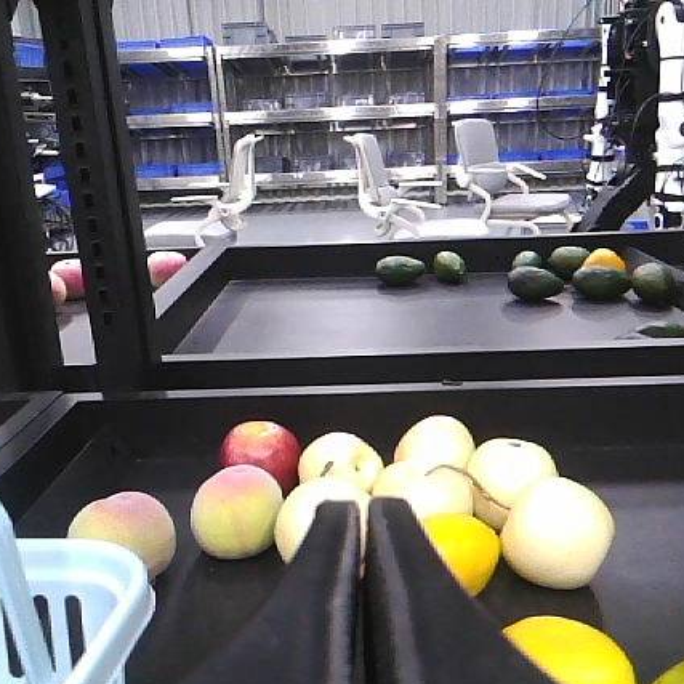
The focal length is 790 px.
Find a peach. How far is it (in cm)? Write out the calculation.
Pixel: (130, 519)
Edges: (88, 504), (173, 549)
Span in the image = √((173 − 88)² + (549 − 504)²) = 96 px
Actual span ≈ 7.4 cm
Distance from the camera = focal length × actual span / span in the image = 790 × 7.4 / 96 = 60.9 cm
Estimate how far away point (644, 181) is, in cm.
236.3
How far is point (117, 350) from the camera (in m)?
0.84
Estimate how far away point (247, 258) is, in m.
1.58
